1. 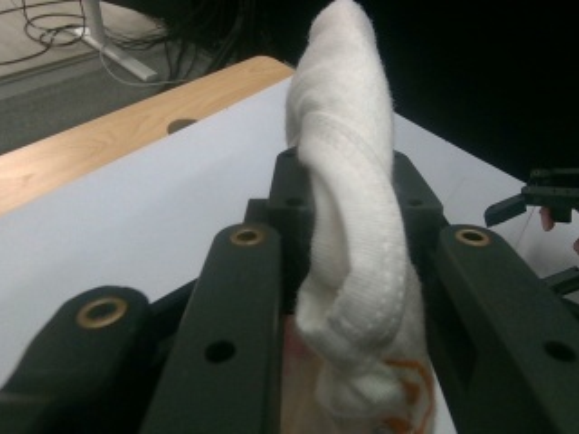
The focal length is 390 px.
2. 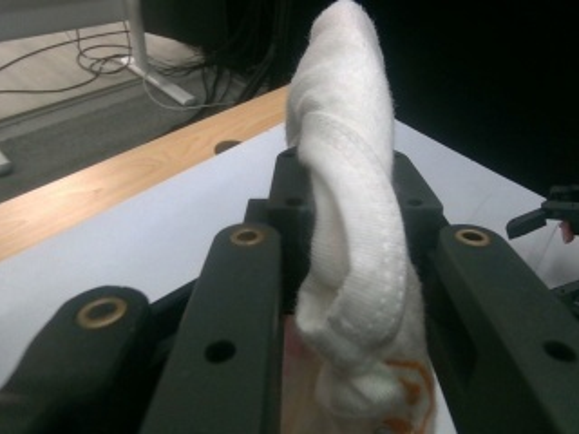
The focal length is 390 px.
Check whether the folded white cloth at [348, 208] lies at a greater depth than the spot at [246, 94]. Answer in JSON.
{"answer": false}

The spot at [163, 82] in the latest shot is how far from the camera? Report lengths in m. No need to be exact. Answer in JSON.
{"answer_m": 1.92}

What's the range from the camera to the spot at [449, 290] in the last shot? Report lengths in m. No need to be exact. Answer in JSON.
{"answer_m": 0.07}

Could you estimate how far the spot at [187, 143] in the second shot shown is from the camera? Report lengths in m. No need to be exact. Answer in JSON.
{"answer_m": 0.57}

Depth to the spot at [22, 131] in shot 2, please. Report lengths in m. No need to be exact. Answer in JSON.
{"answer_m": 1.57}

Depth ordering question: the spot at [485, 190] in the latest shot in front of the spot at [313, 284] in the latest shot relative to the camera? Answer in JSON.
{"answer": false}

